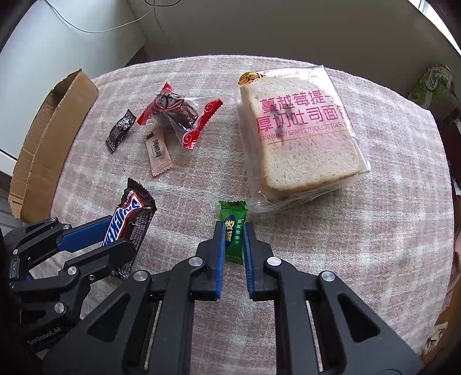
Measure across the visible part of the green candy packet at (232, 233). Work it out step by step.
Real size ≈ 4.4 cm
Edge pixels: (232, 262), (233, 201)
Apparent size = √((233 - 232)² + (262 - 201)²) = 61 px
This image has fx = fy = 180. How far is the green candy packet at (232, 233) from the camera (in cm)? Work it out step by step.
Depth = focal length · real size / apparent size = 180 · 4.4 / 61 = 13.0 cm
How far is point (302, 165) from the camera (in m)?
0.112
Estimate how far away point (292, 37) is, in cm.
40.3
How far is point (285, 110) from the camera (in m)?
0.119
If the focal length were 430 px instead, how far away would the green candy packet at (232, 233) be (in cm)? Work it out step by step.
Depth = focal length · real size / apparent size = 430 · 4.4 / 61 = 31.0 cm
